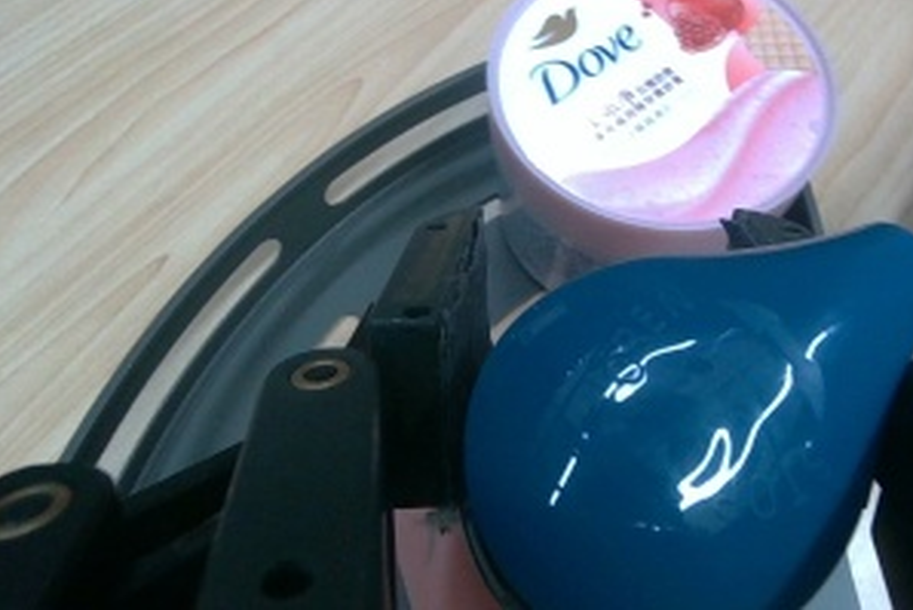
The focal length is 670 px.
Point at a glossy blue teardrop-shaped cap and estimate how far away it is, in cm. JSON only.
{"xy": [687, 384], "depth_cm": 7.3}
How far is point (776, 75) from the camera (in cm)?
18.4
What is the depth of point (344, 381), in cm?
7.2
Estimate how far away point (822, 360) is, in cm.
7.4
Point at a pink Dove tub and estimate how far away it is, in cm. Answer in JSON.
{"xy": [660, 93], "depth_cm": 17.9}
